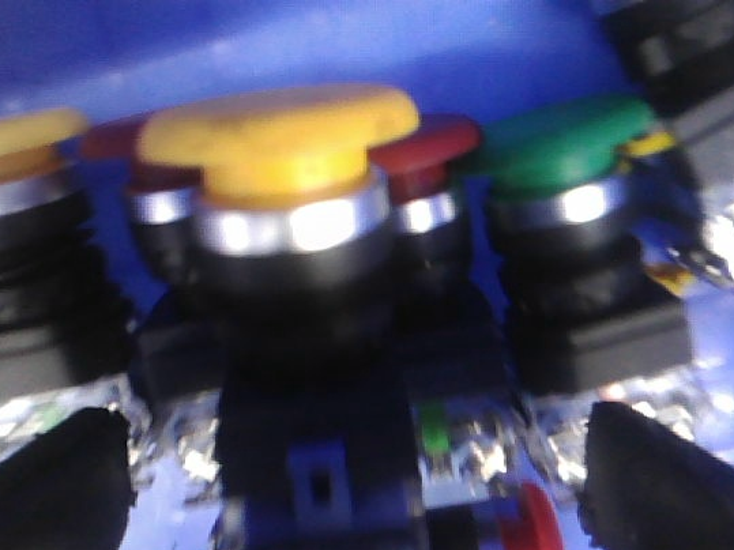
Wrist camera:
Of the red-capped button at column 531, row 537 and the yellow-capped button at column 286, row 146, the shallower in depth is the yellow-capped button.
The depth at the red button at column 110, row 139 is 118 millimetres.
The longest side of the yellow-capped button at column 286, row 146 is approximately 33 millimetres.
